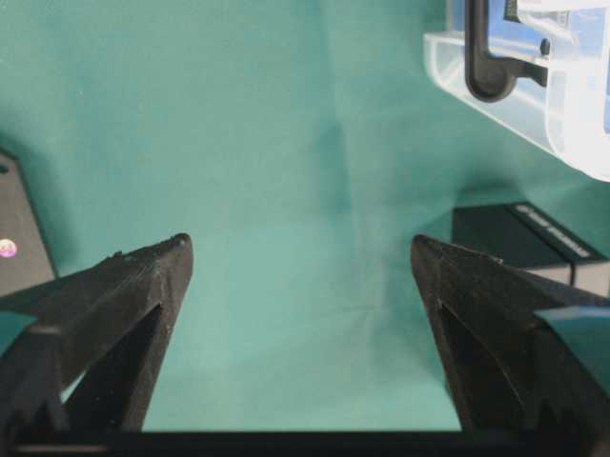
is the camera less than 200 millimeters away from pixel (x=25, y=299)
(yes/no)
Yes.

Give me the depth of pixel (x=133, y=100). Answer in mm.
332 millimeters.

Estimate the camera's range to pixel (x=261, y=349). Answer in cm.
40.6 centimeters.

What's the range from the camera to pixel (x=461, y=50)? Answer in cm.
30.6 centimeters.

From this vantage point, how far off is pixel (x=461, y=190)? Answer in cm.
38.3 centimeters.

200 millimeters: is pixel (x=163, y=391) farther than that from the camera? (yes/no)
Yes.

